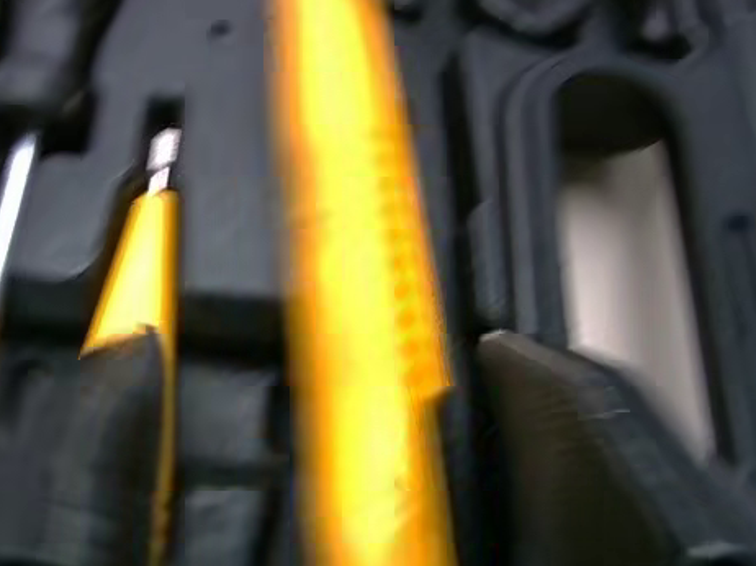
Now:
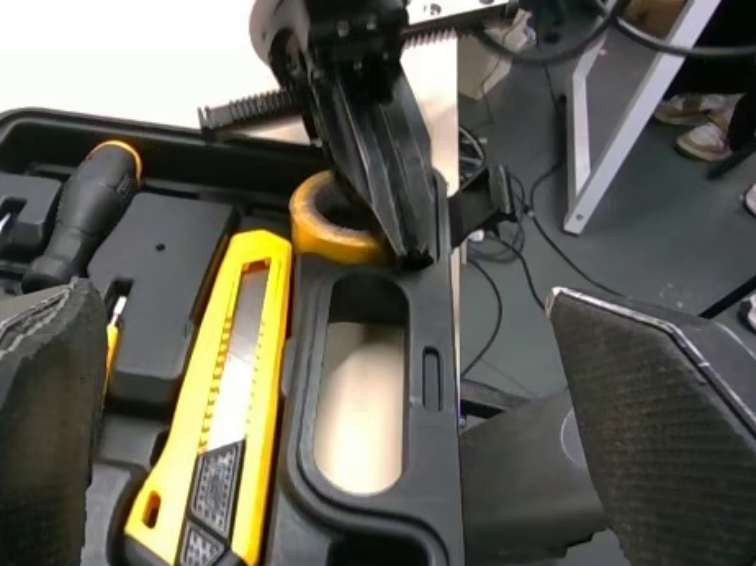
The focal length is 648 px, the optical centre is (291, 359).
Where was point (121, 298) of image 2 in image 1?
[169, 133]
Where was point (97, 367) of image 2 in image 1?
on the gripper
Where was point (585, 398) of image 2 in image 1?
on the gripper
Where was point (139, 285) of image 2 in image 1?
[198, 106]
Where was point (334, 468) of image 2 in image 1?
hidden
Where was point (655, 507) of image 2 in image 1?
on the gripper
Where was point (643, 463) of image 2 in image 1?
on the gripper
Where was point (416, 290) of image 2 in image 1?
[692, 101]
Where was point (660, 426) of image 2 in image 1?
on the gripper
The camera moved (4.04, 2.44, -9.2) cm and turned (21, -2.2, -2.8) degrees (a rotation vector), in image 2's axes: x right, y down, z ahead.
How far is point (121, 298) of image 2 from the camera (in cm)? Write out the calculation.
Match in image 1: (169, 133)
Lens distortion: small
With the camera's turn undone = (169, 133) rotated by (-21, 2.2, 2.8) degrees = (206, 375)
Disparity in x = 206 - 121 = 85 px
Pixels from centre = 206 - 291 = -85 px
Depth = (focal length · move right - pixels from centre · move ahead) / disparity = (648 · 4.04 - (-85) · (-9.2)) / 85 = (2617.92 - 782) / 85 = 1835.92 / 85 = 21.6 cm
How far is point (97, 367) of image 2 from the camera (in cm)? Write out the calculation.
Match in image 1: it moves with the camera, so can't triangulate
Estimated depth ≈ 9.3 cm
